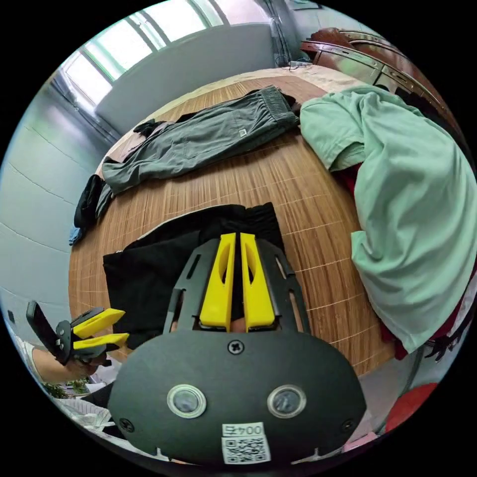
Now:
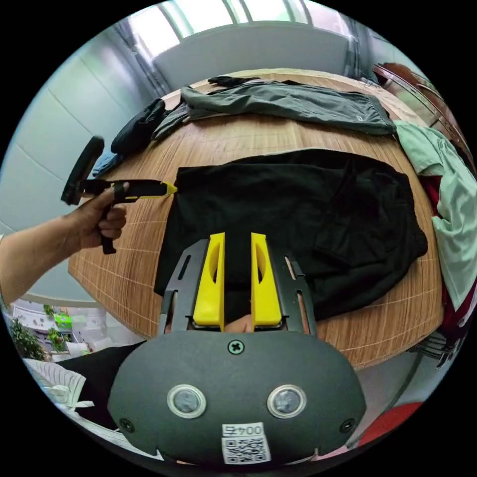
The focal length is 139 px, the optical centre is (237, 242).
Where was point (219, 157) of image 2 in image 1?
[127, 238]
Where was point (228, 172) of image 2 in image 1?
[126, 259]
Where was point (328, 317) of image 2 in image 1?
hidden
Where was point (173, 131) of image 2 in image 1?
[108, 207]
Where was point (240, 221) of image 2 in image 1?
[135, 294]
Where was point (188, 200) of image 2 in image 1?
[115, 279]
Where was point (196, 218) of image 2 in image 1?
[120, 292]
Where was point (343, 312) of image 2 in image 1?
hidden
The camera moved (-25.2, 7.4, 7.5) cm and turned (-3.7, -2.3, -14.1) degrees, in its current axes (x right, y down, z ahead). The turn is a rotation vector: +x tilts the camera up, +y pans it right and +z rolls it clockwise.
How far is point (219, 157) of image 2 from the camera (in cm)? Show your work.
Same point in image 1: (127, 238)
Lens distortion: too large to triangulate
Estimated depth ≈ 26.3 cm
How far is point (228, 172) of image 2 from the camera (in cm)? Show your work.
Same point in image 1: (126, 259)
Lens distortion: too large to triangulate
Estimated depth ≈ 21.9 cm
